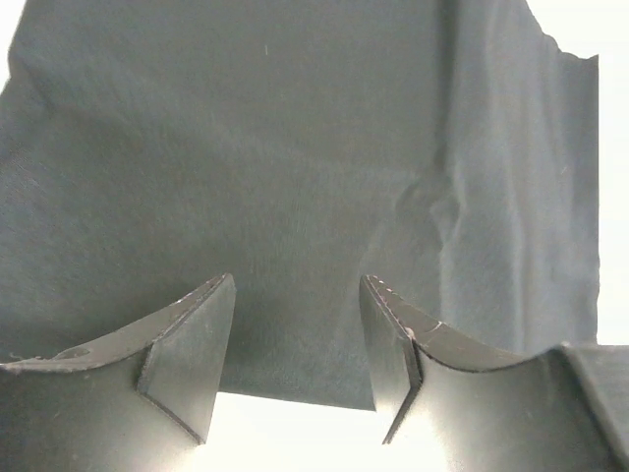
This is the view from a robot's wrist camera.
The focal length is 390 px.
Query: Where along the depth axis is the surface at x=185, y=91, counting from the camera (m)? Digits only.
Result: 0.185
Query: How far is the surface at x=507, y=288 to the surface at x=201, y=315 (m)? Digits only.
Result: 0.234
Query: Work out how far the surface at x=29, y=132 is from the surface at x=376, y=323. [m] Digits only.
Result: 0.152
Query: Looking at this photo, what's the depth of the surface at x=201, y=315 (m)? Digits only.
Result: 0.107
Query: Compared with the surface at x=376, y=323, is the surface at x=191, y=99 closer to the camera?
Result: No
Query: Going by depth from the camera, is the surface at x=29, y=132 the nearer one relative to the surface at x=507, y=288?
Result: Yes
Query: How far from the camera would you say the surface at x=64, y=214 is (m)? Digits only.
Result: 0.153
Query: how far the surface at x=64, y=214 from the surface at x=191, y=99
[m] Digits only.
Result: 0.078
